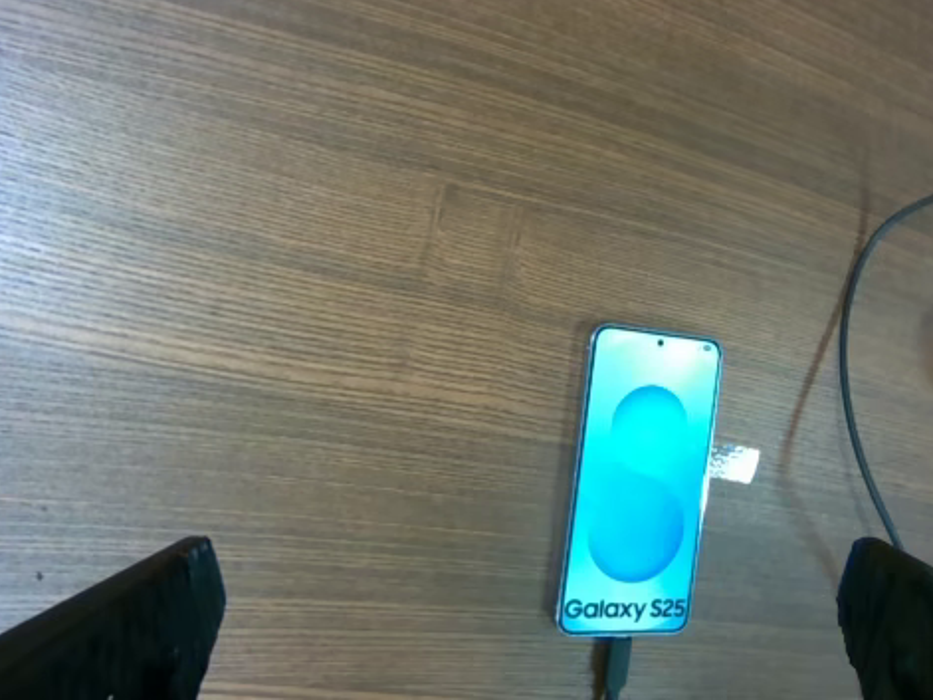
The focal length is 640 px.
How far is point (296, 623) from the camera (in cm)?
26.6
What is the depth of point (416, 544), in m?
0.282
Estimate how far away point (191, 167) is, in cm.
25.0
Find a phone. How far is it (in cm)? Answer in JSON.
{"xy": [652, 373], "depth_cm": 30.9}
